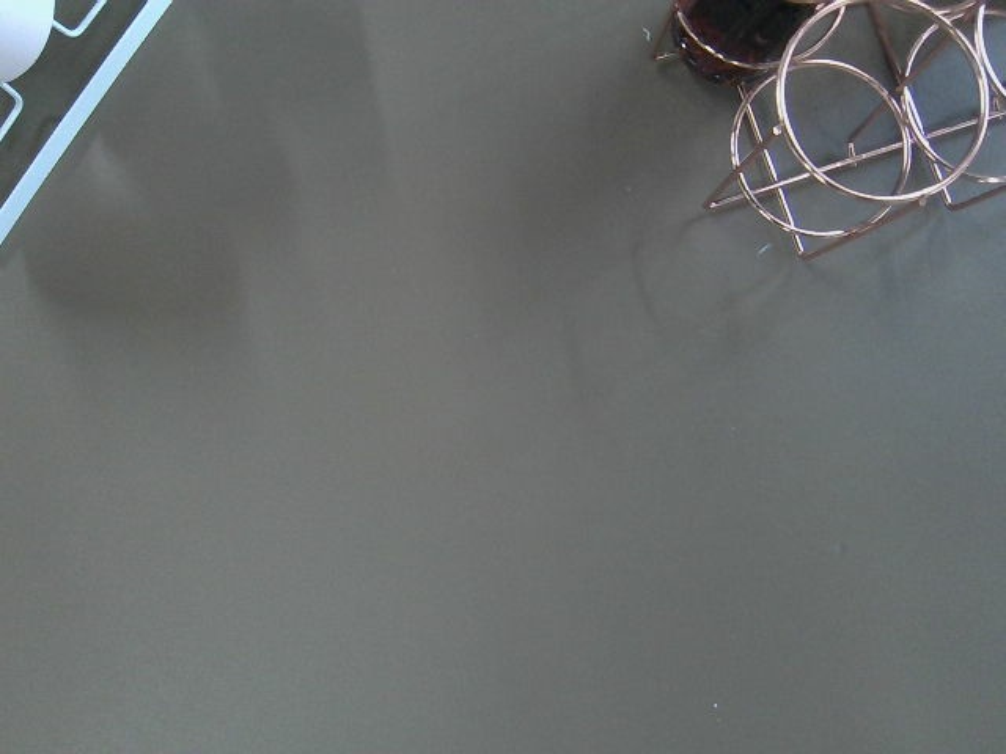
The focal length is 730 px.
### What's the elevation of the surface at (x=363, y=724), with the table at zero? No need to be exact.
0 in

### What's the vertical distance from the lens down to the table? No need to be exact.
16 in

